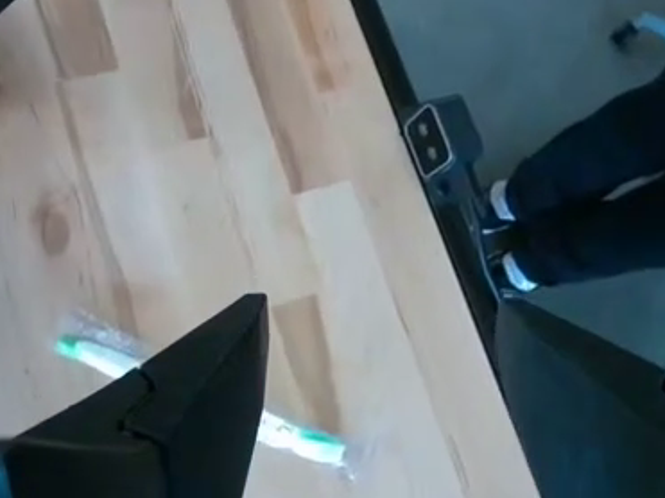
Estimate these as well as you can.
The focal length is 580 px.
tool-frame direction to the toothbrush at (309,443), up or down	down
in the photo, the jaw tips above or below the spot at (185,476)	above
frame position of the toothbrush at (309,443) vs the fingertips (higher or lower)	lower
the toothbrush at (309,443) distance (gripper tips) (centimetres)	26.8
